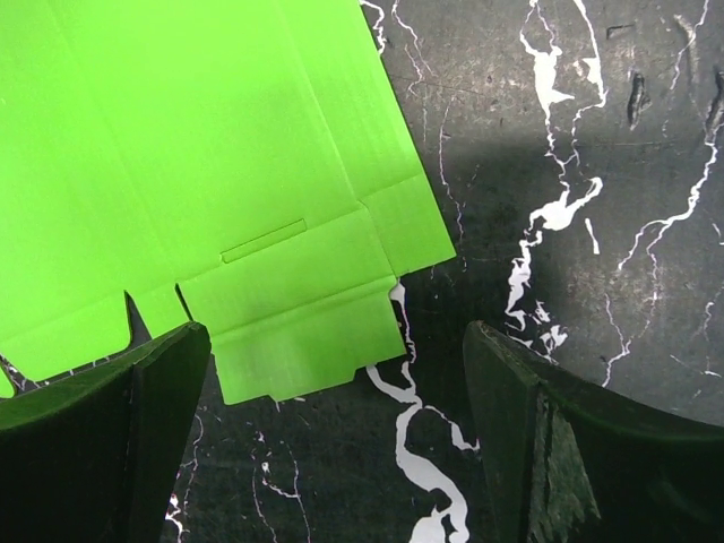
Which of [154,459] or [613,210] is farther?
[613,210]

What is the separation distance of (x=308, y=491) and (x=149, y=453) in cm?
10.6

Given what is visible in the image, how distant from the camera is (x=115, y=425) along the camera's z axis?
91 millimetres

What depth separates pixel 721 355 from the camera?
0.485ft

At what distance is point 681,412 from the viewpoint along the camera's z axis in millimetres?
154

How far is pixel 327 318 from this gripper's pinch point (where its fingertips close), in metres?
0.025

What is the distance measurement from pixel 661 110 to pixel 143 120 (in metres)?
0.165

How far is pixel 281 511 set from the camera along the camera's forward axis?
20.1cm

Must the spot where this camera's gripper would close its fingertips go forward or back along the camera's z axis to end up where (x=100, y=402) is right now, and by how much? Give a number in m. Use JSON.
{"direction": "back", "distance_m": 0.063}

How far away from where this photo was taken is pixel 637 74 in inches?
5.34

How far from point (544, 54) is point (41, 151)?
0.594ft

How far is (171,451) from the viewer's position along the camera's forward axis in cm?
11.8

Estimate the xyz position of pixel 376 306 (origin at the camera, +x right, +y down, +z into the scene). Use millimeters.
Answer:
(5, 12, 168)

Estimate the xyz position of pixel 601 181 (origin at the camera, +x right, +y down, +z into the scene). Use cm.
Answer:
(7.0, -2.6, 14.4)

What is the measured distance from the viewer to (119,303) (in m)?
0.193

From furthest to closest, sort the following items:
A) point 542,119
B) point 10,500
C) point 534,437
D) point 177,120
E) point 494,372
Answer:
point 177,120
point 542,119
point 494,372
point 534,437
point 10,500

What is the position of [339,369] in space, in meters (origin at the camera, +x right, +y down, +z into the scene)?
(-0.008, 0.035, 0.177)

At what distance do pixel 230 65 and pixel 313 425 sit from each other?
0.132 meters

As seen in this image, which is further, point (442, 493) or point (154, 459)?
point (442, 493)

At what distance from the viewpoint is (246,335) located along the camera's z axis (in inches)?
7.20

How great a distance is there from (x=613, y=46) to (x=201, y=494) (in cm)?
22.2

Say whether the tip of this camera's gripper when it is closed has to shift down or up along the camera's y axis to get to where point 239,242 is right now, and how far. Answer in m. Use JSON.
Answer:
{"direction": "up", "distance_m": 0.029}

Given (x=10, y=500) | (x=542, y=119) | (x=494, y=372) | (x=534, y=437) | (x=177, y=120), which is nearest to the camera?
(x=10, y=500)

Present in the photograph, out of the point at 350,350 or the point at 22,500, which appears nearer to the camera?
the point at 22,500

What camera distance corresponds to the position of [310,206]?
0.543 feet

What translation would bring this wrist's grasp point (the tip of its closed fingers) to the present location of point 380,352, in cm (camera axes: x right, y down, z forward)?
(1.5, 0.9, 2.3)
